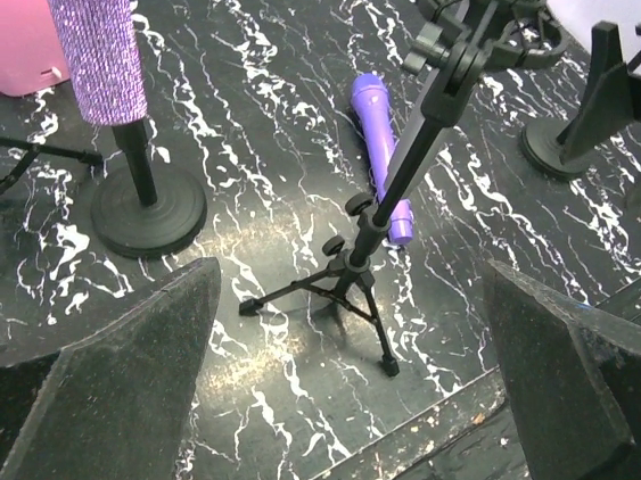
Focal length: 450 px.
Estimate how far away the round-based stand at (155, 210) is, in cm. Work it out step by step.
Real size: about 10.9 cm
Edges: (91, 210), (206, 210)
Apparent size = 206 - 91 = 115 px
Distance from the camera = focal length * real size / apparent size = 450 * 10.9 / 115 = 42.7 cm
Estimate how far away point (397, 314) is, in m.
0.467
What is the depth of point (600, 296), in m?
0.541
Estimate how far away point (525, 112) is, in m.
0.684
